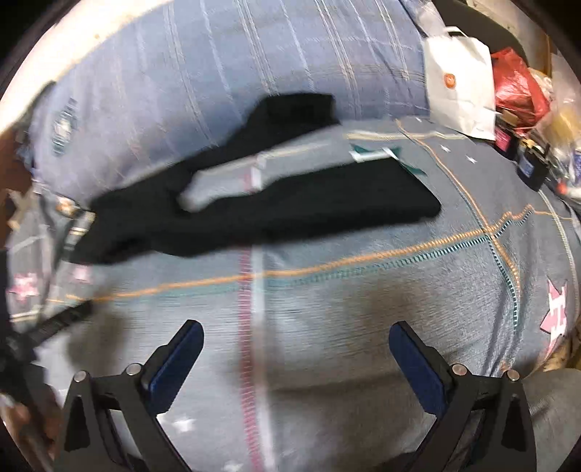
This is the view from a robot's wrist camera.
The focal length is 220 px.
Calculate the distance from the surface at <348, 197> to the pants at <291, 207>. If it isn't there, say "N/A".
2.0 in

